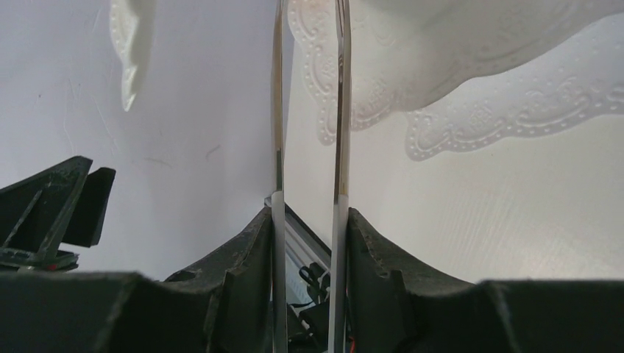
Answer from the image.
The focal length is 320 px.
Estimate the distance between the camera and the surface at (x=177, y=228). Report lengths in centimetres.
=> 62.2 cm
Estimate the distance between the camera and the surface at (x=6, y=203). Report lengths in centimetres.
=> 22.8 cm
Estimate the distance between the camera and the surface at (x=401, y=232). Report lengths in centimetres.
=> 36.6 cm
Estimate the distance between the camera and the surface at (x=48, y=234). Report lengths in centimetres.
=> 23.2 cm
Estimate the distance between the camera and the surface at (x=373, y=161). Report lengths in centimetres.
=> 39.2 cm
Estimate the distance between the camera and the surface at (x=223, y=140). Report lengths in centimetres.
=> 59.9 cm
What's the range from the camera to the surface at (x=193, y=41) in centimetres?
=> 50.7 cm
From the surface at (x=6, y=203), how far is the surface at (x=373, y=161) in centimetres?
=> 34.0 cm
